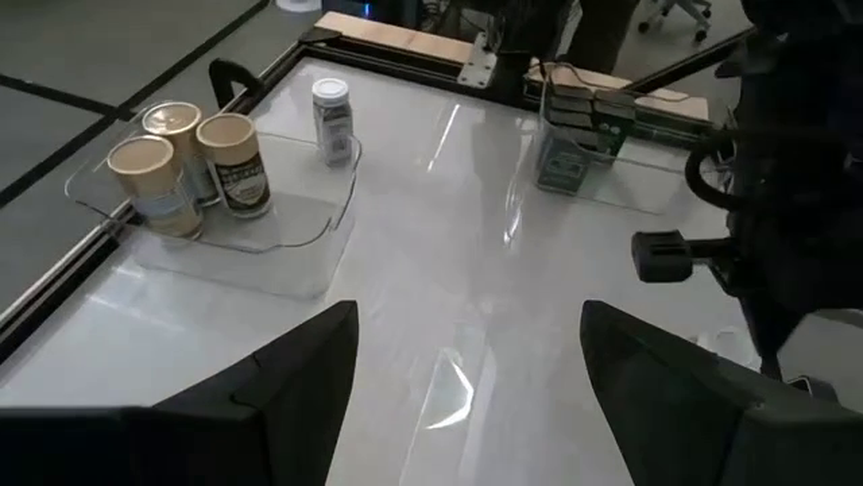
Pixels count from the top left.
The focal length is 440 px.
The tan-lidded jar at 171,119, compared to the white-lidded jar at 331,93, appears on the left side in the image.
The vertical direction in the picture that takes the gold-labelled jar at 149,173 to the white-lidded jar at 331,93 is up.
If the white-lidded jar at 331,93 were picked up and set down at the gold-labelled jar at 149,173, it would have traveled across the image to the left.
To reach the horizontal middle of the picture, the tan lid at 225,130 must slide right.
